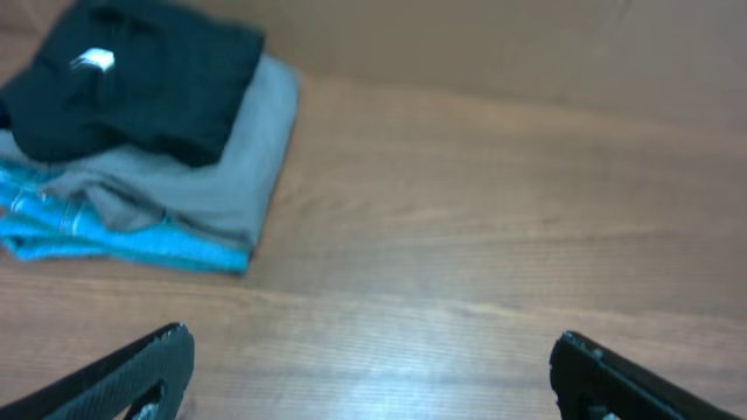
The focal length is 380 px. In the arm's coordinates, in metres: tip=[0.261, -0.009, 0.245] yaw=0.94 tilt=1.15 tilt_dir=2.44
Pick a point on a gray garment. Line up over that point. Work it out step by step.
Gray garment: at (141, 187)
Where the gripper would land: below the picture
Error right in the picture ~ -0.178 m
Error up in the picture ~ 0.189 m
Picture right, in the arm's axes = (cos(yaw), sin(yaw)) = (cos(0.94), sin(0.94)) = (0.590, 0.808)
Picture up, in the arm's axes = (-sin(yaw), cos(yaw)) = (-0.808, 0.590)
Move = error right * picture right + error up * picture up = -0.178 * (0.590, 0.808) + 0.189 * (-0.808, 0.590) = (-0.258, -0.032) m
Target = tip + move = (0.261, -0.009) + (-0.258, -0.032) = (0.003, -0.041) m
Distance to move = sqrt((-0.258)**2 + (-0.032)**2) = 0.260 m
Already lined up (within 0.02 m)? 0.260 >= 0.02, so no
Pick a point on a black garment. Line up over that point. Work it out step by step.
Black garment: at (159, 104)
Where the gripper would land: below the picture
Error right in the picture ~ -0.181 m
Error up in the picture ~ 0.265 m
Picture right, in the arm's axes = (cos(yaw), sin(yaw)) = (cos(0.94), sin(0.94)) = (0.590, 0.808)
Picture up, in the arm's axes = (-sin(yaw), cos(yaw)) = (-0.808, 0.590)
Move = error right * picture right + error up * picture up = -0.181 * (0.590, 0.808) + 0.265 * (-0.808, 0.590) = (-0.321, 0.010) m
Target = tip + move = (0.261, -0.009) + (-0.321, 0.010) = (-0.060, 0.001) m
Distance to move = sqrt((-0.321)**2 + 0.010**2) = 0.321 m
Already lined up (within 0.02 m)? 0.321 >= 0.02, so no
